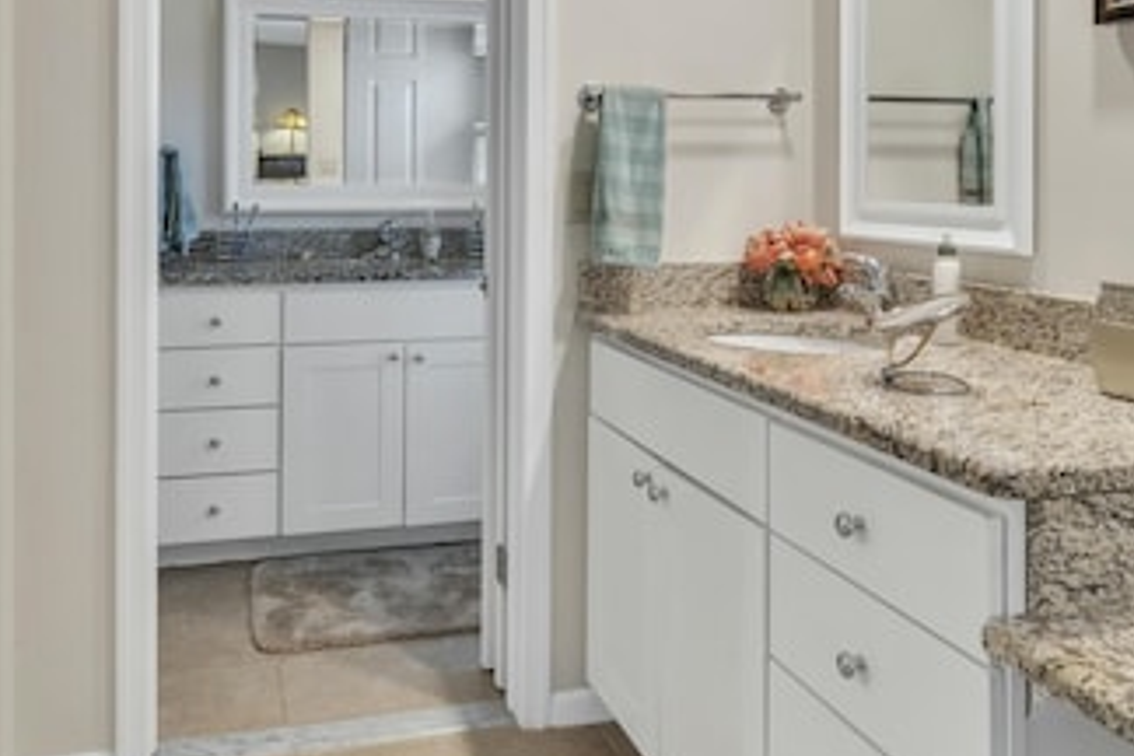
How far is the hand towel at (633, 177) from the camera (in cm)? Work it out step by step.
Edge pixels: (634, 87), (624, 267)
Physical size ≈ 38.7 cm
Size in pixels = √((634 − 624)² + (267 − 87)²) = 180 px
Focal length ≈ 1070 px
Distance = focal length × physical size ÷ size in pixels = 1070 × 38.7 ÷ 180 = 230.1 cm
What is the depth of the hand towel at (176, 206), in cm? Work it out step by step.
Edge pixels: (176, 146), (178, 256)
Physical size ≈ 38.5 cm
Size in pixels = √((178 − 176)² + (256 − 146)²) = 110 px
Distance = focal length × physical size ÷ size in pixels = 1070 × 38.5 ÷ 110 = 374.5 cm
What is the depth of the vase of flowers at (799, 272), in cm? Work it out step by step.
Edge pixels: (739, 268), (846, 268)
Physical size ≈ 23.2 cm
Size in pixels = 846 − 739 = 107 px
Distance = focal length × physical size ÷ size in pixels = 1070 × 23.2 ÷ 107 = 232.0 cm
